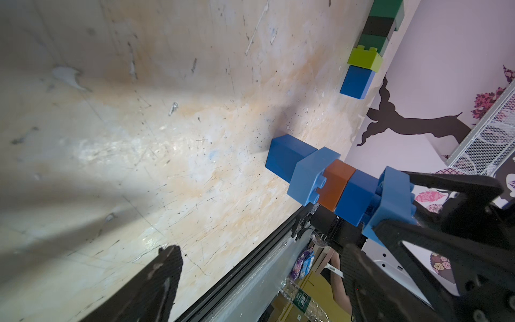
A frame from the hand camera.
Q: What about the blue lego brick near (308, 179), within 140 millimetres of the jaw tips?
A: Yep
